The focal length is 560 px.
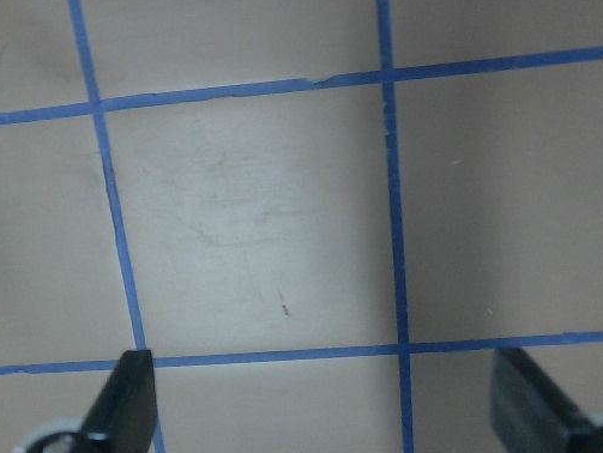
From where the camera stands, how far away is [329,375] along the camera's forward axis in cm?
51.8

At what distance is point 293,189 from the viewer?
472 millimetres

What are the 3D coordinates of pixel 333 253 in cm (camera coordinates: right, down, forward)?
(2.8, 2.3, 48.6)

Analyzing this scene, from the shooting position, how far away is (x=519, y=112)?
449 millimetres

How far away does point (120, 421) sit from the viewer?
0.113 meters

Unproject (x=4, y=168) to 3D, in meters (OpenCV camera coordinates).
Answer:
(-0.256, -0.050, 0.473)

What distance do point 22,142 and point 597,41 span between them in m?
0.469

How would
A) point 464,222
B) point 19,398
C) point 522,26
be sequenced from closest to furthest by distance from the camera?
point 522,26 < point 464,222 < point 19,398

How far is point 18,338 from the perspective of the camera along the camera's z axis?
0.518 meters

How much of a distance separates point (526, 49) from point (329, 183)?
18.4 centimetres

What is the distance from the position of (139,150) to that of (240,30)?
129mm

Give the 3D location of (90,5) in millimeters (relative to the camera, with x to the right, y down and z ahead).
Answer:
(-167, -175, 436)

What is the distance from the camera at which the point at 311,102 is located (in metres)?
0.452

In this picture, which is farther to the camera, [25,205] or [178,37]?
[25,205]

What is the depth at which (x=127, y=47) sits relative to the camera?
17.47 inches

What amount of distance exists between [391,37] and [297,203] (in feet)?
0.496

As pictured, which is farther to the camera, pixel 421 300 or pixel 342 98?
pixel 421 300

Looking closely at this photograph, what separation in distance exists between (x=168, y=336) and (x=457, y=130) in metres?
0.310

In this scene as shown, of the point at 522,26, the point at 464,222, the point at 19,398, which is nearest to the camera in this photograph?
the point at 522,26

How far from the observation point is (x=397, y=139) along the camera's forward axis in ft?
1.503

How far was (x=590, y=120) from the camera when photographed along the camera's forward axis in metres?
0.449

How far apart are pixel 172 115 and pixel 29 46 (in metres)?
0.127
